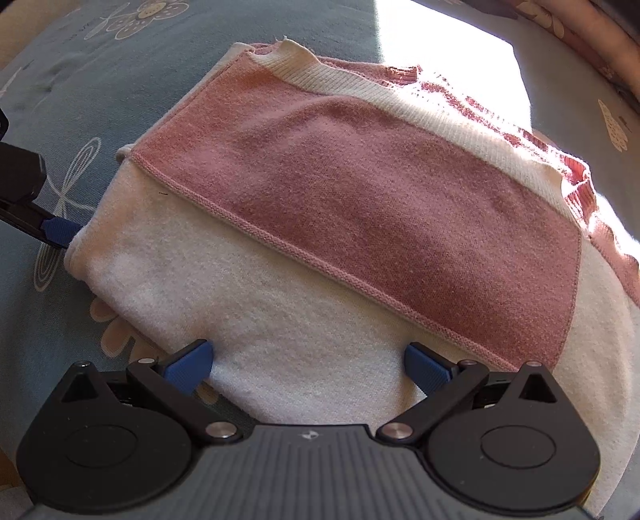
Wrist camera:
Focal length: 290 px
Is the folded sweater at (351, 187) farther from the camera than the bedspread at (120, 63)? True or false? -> false
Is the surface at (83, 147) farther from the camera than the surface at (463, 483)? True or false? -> true
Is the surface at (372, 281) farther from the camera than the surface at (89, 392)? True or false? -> true
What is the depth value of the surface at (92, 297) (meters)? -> 0.172
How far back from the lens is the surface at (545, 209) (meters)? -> 0.166
